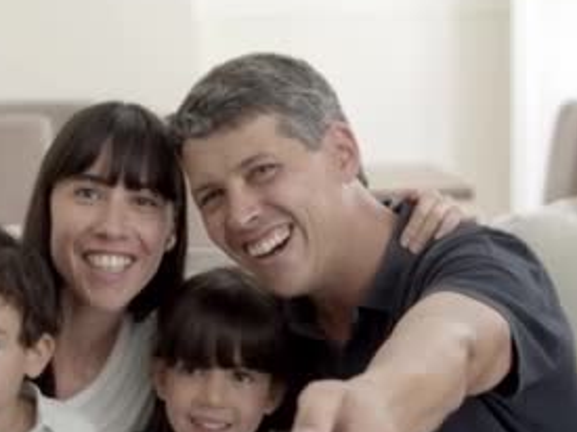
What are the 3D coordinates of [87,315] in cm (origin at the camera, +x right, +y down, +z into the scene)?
(-26, 13, 195)

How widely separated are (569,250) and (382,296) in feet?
1.90

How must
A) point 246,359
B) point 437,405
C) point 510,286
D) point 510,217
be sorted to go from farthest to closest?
1. point 510,217
2. point 246,359
3. point 510,286
4. point 437,405

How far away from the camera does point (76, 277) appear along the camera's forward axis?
74.1 inches

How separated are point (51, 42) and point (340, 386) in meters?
6.41

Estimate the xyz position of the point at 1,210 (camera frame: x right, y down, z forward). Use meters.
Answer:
(-0.95, -0.02, 4.89)

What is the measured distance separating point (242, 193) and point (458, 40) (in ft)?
19.8

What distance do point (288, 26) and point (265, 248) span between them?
5.99 m

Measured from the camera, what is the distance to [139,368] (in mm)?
1956

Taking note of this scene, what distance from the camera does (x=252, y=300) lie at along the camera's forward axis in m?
1.86

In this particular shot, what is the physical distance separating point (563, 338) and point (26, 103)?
4.82 m

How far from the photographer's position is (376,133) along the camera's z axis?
299 inches

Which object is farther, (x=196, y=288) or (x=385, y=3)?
(x=385, y=3)

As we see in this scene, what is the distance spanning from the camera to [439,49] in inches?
299

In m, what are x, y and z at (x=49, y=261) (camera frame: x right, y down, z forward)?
(-0.31, 0.06, 1.94)

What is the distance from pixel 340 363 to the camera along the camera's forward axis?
1755 millimetres

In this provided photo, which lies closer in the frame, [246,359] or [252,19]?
[246,359]

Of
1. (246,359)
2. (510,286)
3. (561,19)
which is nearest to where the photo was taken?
(510,286)

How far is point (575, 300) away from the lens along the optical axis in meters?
2.15

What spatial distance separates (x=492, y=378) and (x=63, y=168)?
2.41 ft

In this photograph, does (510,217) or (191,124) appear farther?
(510,217)

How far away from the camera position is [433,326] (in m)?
1.31

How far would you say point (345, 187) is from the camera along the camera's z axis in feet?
5.74
